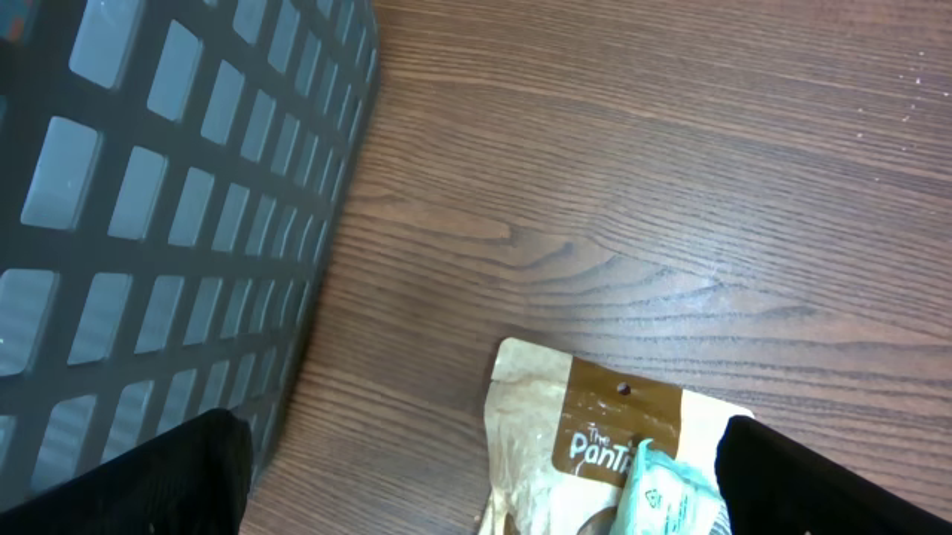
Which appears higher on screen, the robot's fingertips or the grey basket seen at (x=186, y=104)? The grey basket seen at (x=186, y=104).
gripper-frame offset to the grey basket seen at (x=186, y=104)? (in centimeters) 8.6 to the left, then 5.3 up, then 7.9 forward
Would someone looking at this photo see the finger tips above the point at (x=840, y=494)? Yep.
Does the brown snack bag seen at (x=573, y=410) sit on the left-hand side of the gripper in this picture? Nope.
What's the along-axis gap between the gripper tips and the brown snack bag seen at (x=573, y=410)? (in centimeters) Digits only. 14.1
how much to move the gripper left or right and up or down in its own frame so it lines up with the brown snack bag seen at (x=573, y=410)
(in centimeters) 5.6 to the right, then 12.2 down
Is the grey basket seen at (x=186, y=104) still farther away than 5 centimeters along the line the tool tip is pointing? Yep.
